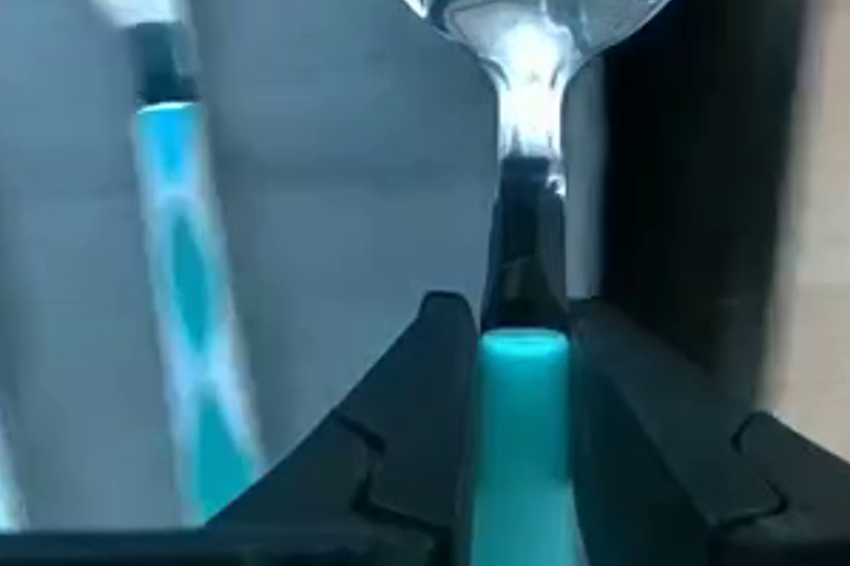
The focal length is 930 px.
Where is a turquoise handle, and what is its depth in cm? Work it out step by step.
Pixel: (191, 288)
Opposite edges: (157, 317), (230, 306)
Apparent size = √((230 − 157)² + (317 − 306)²) = 74 px
True size ≈ 1.0 cm
Distance = focal length × true size / apparent size = 930 × 1.0 / 74 = 12.6 cm
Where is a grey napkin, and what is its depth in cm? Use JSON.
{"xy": [351, 103], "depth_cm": 12.1}
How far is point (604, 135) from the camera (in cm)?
12.2
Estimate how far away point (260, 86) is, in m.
0.120
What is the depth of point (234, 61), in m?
0.119
